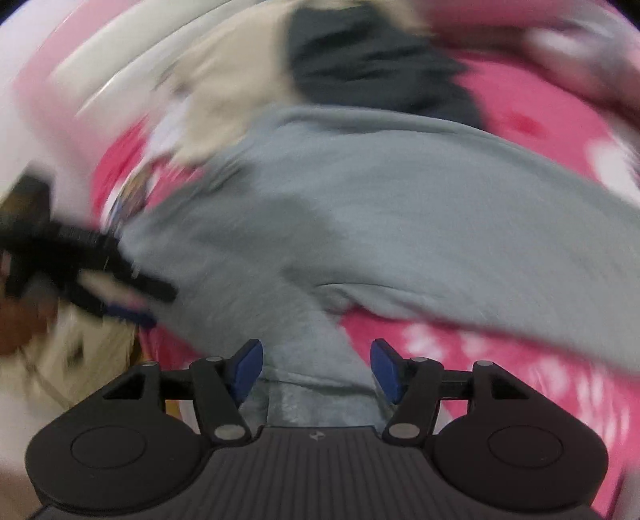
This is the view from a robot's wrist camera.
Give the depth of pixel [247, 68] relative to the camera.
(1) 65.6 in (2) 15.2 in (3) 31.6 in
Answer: 2
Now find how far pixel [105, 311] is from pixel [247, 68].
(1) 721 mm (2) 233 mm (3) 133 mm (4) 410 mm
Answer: 4
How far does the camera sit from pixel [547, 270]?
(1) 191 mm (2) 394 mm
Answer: 1
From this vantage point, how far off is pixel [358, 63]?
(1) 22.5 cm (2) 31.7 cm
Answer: 2
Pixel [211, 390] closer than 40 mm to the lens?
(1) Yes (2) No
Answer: 2
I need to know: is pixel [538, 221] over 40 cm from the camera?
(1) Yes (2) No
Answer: 2
